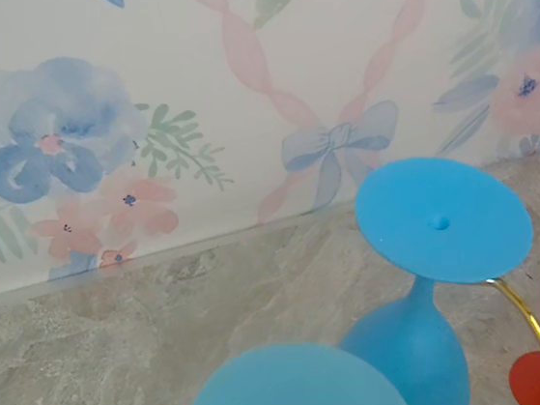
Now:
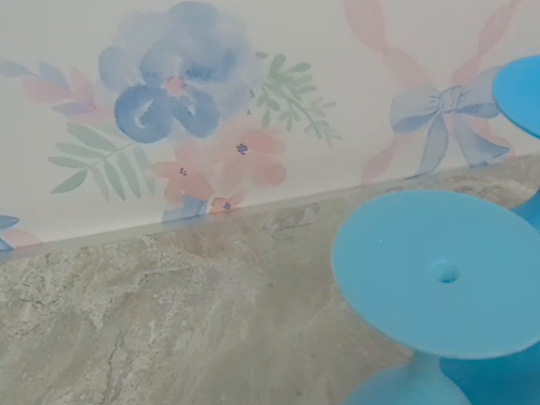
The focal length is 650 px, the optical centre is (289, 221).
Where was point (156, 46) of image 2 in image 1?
[26, 105]
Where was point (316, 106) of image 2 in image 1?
[204, 152]
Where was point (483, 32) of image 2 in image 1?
[368, 70]
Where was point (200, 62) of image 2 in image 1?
[76, 118]
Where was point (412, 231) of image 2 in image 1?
[268, 401]
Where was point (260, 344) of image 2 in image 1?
out of view
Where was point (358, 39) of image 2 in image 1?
[243, 84]
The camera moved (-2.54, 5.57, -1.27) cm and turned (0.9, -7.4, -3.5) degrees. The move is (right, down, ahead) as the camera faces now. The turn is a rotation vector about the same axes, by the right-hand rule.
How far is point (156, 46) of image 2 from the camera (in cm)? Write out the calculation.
Match in image 1: (26, 105)
Lens distortion: small, but non-square pixels can throw off triangulation
Depth by eye ≈ 60.5 cm
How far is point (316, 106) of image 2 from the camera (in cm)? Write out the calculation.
Match in image 1: (204, 152)
Lens distortion: small, but non-square pixels can throw off triangulation
Depth by eye ≈ 68.5 cm
